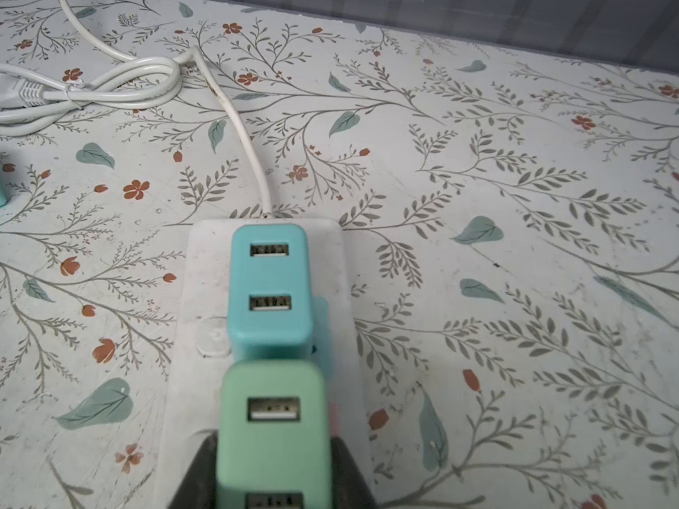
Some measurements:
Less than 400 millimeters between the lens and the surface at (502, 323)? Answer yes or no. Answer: yes
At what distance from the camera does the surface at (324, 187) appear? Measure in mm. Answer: approximately 228 millimeters
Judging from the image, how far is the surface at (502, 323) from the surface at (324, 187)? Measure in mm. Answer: approximately 125 millimeters
